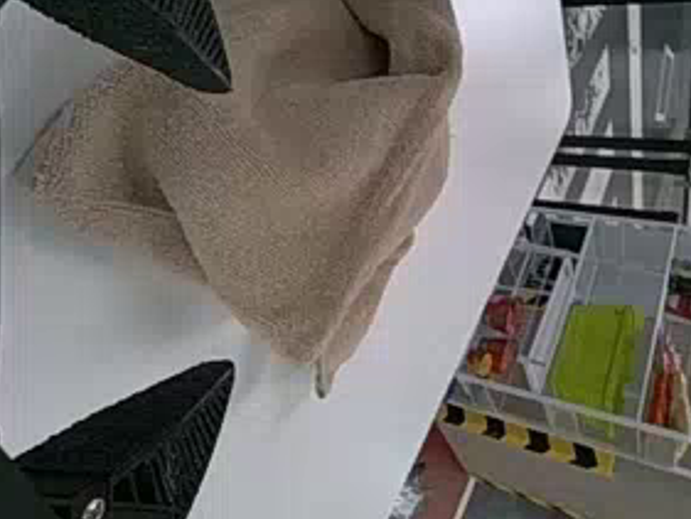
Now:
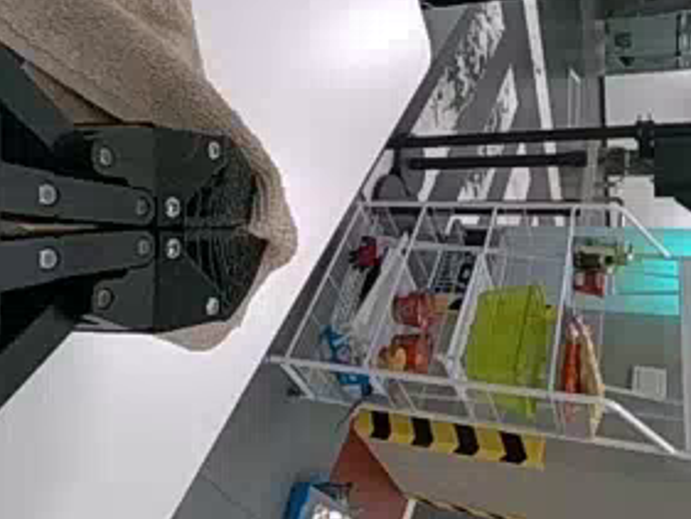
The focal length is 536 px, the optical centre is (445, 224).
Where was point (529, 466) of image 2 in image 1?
[599, 472]
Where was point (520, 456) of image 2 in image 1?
[590, 462]
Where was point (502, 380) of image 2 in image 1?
[589, 401]
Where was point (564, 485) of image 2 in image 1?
[631, 495]
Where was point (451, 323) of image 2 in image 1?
[533, 321]
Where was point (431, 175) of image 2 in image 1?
hidden
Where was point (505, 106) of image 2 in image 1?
[596, 90]
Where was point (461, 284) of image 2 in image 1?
[545, 280]
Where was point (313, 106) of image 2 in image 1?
[478, 201]
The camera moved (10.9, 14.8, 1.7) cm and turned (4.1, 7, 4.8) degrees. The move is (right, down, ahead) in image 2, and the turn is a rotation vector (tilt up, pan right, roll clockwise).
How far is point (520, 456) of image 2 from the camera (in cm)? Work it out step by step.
Match in image 1: (590, 462)
Lens distortion: small
Without the rotation = (590, 462) rotated by (-4.1, -7, -4.8) degrees = (546, 492)
Parallax in y = 492 - 456 = 36 px
Pixels from centre = 492 - 224 = 268 px
Depth = (focal length × move down - pixels from centre × move ahead) / parallax = (536 × 14.8 - 268 × 1.7) / 36 = (7932.8 - 455.6) / 36 = 7477.2 / 36 = 207.7 cm
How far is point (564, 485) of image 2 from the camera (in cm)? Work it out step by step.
Match in image 1: (631, 495)
Lens distortion: small
Without the rotation = (631, 495) rotated by (-4.1, -7, -4.8) degrees = (589, 520)
Parallax in y = 520 - 485 = 35 px
Pixels from centre = 520 - 224 = 296 px
Depth = (focal length × move down - pixels from centre × move ahead) / parallax = (536 × 14.8 - 296 × 1.7) / 35 = (7932.8 - 503.2) / 35 = 7429.6 / 35 = 212.3 cm
